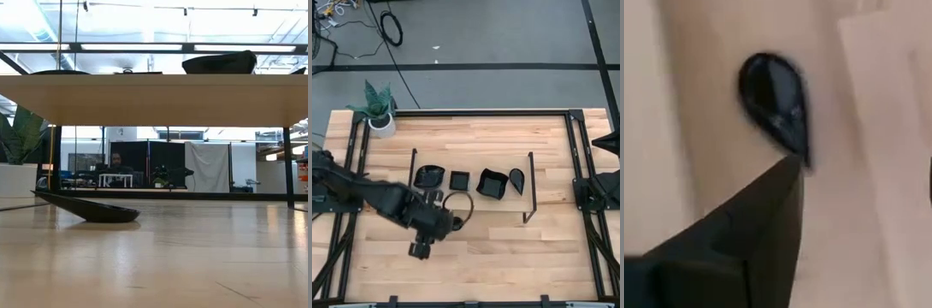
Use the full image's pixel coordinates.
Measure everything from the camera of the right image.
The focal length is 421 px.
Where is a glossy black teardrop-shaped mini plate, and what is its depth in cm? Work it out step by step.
Position in the image: (774, 100)
Opposite edges: (747, 114), (806, 107)
Span in the image = √((806 − 747)² + (114 − 107)²) = 59 px
True span ≈ 4.5 cm
Depth = focal length × true span ÷ span in the image = 421 × 4.5 ÷ 59 = 32.1 cm
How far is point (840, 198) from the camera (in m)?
0.318
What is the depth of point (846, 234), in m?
0.318
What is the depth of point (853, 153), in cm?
31.8
